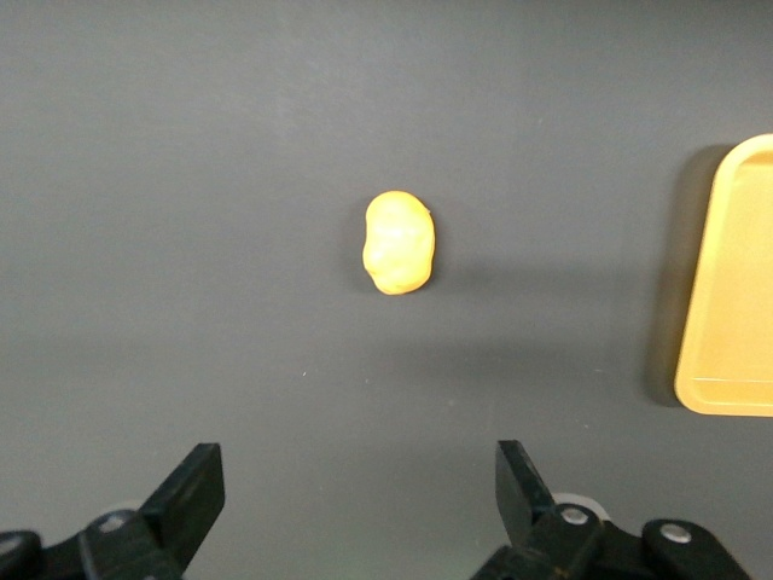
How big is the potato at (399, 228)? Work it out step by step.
Actual size ≈ 9.3 cm
Edge pixels: (399, 191), (399, 294)
Apparent size = 294 − 191 = 103 px
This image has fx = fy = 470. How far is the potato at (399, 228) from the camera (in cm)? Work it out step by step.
Distance from the camera = focal length × actual size ÷ apparent size = 470 × 9.3 ÷ 103 = 42.4 cm
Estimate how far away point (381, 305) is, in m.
0.479
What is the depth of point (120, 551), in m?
0.093
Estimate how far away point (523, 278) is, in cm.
46.4
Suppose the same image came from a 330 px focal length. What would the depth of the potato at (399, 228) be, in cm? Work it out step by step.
Distance from the camera = focal length × actual size ÷ apparent size = 330 × 9.3 ÷ 103 = 29.8 cm
